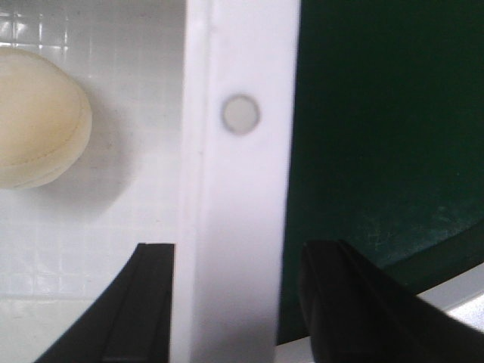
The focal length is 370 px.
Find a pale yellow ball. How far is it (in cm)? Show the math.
Position in the image: (38, 122)
Endpoints: (46, 60), (46, 183)
Apparent size = 183 - 60 = 123 px
Physical size ~ 7.5 cm
Distance from the camera = focal length * physical size / apparent size = 370 * 7.5 / 123 = 22.6 cm
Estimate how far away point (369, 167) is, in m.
0.284
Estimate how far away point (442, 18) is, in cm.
27.9
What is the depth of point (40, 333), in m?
0.281
